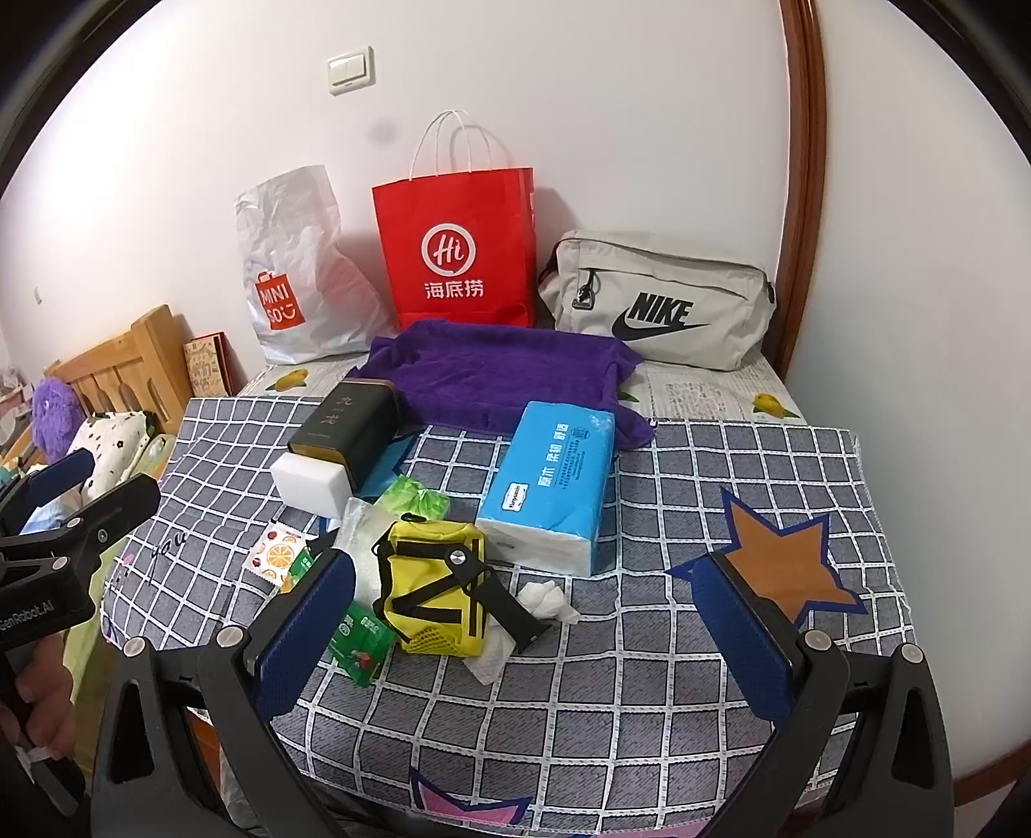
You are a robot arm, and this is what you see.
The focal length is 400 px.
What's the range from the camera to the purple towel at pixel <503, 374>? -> 542 mm
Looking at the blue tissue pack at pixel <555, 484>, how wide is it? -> 90 mm
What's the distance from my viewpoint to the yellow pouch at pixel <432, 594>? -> 269 mm
